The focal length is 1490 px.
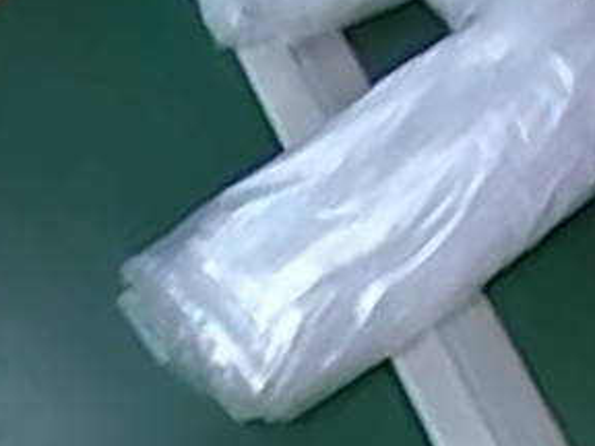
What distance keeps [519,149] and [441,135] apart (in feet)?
0.090

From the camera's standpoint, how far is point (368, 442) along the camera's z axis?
0.644 meters

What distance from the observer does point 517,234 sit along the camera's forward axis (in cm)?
51.6

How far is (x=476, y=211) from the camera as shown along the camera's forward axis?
0.505m

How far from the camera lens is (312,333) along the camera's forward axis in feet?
1.640

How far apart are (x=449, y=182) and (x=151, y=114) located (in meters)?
0.149

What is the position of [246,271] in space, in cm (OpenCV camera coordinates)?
(-1.7, 1.6, 50.6)

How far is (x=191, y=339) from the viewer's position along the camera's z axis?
50.2 cm

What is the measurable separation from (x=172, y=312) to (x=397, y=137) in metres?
0.096

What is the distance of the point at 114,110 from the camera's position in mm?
593

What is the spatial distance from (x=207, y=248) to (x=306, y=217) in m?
0.035

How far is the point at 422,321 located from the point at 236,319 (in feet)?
0.214

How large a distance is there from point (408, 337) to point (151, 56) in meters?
0.162

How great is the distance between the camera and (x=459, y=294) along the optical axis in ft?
1.705

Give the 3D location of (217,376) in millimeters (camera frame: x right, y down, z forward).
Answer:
(-26, 51, 501)

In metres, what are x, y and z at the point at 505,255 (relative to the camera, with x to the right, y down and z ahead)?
(0.073, 0.011, 0.519)

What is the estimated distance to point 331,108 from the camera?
58.3 cm

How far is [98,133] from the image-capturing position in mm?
592
